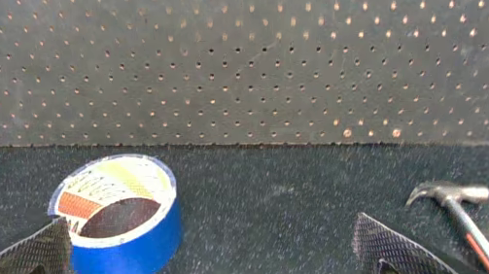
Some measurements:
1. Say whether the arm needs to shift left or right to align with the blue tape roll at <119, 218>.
Looks like left.
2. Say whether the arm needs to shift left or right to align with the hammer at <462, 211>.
Looks like right.
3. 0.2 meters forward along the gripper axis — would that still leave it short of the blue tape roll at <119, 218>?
nope
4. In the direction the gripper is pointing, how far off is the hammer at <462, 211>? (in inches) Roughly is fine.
4 inches.
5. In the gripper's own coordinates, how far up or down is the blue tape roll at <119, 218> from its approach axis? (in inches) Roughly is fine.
It's 5 inches down.
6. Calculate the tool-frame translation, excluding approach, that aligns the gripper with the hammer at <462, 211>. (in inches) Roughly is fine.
Go 7 inches right and 4 inches down.
